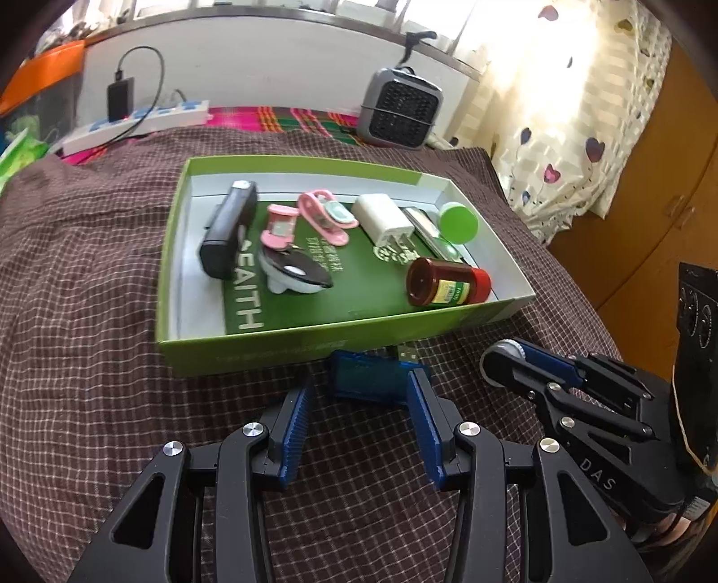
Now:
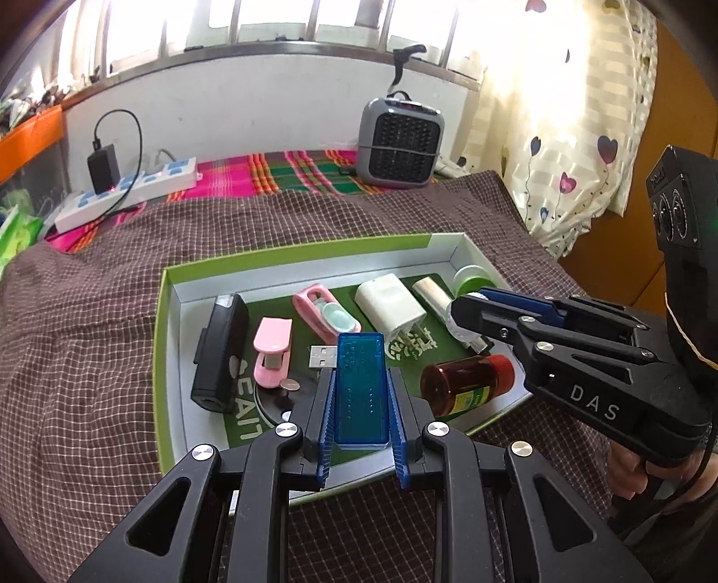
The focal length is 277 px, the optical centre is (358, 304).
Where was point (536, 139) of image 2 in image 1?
[527, 130]
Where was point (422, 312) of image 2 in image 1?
[410, 225]
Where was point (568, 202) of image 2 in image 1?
[551, 191]
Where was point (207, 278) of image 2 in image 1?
[223, 174]
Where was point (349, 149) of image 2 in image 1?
[351, 114]
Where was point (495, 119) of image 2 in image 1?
[490, 109]
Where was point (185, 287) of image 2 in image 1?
[201, 180]
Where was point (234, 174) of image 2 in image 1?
[243, 118]
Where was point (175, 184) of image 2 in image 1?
[187, 119]
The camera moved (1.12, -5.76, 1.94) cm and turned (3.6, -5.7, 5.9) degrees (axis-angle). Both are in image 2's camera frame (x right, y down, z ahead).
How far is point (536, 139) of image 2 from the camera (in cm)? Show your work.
Same point in image 1: (527, 130)
Lens distortion: too large to triangulate
Estimated depth: about 39.4 cm
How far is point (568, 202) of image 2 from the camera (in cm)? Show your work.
Same point in image 1: (551, 191)
Lens distortion: too large to triangulate
Estimated depth: about 43.3 cm
